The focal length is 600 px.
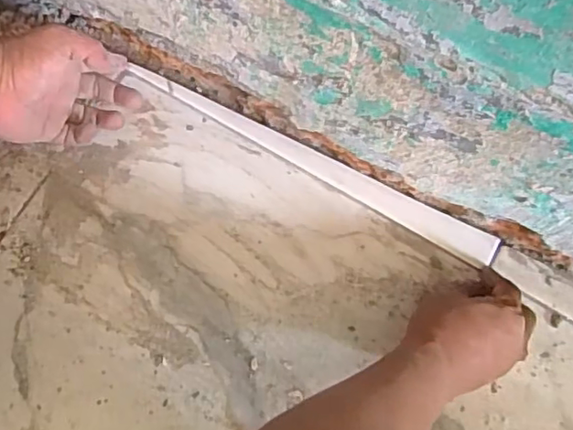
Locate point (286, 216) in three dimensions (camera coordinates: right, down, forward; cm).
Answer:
(0.0, 0.1, 57.0)

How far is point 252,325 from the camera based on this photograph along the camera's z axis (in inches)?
21.64

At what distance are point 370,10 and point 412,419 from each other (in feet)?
0.820

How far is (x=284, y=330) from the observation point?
0.549m

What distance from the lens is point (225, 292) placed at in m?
0.556

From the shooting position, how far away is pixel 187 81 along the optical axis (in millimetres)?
606

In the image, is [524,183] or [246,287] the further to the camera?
[246,287]

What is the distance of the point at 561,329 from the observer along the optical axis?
1.805 ft

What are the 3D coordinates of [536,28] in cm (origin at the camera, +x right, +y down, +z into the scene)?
(10.4, -7.7, 24.7)

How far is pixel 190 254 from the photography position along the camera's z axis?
563mm

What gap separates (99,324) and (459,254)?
342 millimetres

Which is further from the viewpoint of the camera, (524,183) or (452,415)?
(452,415)

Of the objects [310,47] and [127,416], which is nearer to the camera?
[310,47]

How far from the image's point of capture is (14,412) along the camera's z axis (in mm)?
532

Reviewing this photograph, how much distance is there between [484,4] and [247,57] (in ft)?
0.605

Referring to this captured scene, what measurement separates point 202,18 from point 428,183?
0.201m

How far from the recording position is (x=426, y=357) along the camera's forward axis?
1.402 ft

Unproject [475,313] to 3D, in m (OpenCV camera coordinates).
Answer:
(0.147, 0.077, 0.465)

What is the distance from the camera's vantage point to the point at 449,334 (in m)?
0.452

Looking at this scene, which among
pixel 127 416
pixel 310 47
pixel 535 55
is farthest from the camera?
pixel 127 416

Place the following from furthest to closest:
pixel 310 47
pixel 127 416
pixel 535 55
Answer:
pixel 127 416
pixel 310 47
pixel 535 55

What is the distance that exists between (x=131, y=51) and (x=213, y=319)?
28.4cm

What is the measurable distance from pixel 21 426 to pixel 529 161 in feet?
1.554
